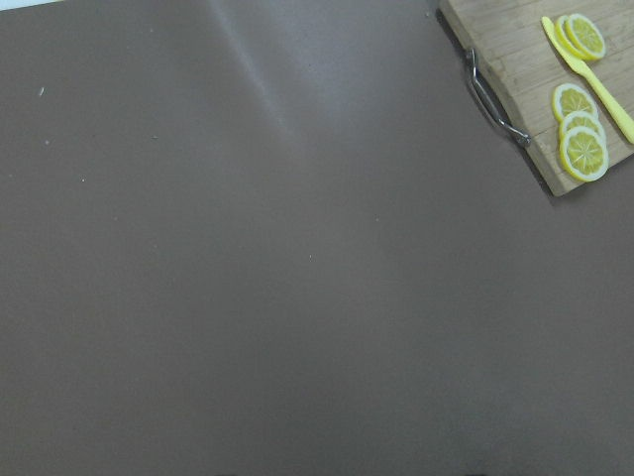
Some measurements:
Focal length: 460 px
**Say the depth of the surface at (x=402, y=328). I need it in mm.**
385mm

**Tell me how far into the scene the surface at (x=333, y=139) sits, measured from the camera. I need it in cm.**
41.3cm

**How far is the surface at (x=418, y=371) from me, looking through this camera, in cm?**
37.9cm

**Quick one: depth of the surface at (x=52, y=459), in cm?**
29.2cm

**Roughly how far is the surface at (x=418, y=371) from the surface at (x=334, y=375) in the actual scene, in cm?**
7.3cm

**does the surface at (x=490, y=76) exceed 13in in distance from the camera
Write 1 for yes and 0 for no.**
1

